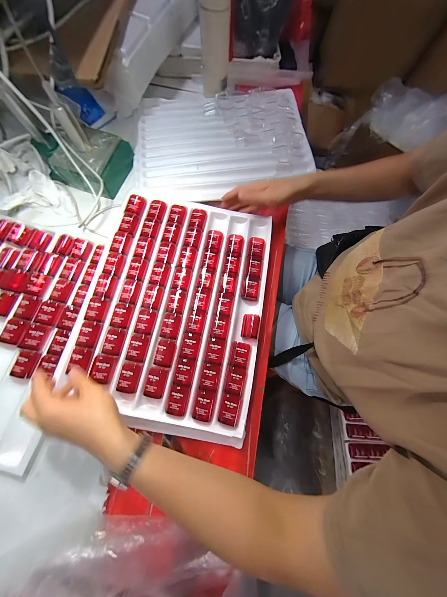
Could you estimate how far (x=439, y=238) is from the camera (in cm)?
18.3

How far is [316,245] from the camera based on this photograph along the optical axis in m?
0.669

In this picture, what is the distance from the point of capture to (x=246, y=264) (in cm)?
36.6

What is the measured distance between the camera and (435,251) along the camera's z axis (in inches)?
7.23

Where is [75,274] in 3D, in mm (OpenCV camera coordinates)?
(-280, -45, 364)

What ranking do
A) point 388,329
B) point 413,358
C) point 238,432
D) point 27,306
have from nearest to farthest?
point 413,358, point 388,329, point 238,432, point 27,306

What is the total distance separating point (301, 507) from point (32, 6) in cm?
77.9

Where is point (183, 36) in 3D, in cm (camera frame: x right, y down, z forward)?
(-10.2, -67.0, 49.1)

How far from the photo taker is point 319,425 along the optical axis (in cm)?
61.6

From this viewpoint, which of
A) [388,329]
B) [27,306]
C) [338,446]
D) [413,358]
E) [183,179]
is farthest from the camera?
[338,446]

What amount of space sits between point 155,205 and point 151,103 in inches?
12.72

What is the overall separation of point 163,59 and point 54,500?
96.4 cm

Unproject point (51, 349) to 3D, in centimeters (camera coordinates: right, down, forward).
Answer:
(-28.6, 8.5, 31.9)

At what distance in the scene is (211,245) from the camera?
36.4 cm

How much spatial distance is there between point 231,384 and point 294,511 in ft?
0.482

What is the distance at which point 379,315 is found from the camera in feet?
0.697

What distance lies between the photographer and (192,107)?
0.485 metres

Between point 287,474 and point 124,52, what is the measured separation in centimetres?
123.5

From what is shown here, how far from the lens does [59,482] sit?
0.311m

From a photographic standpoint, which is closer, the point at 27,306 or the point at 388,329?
the point at 388,329

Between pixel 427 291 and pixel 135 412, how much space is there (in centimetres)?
38.4

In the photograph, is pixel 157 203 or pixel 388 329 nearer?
pixel 388 329

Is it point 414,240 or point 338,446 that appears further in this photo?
point 338,446
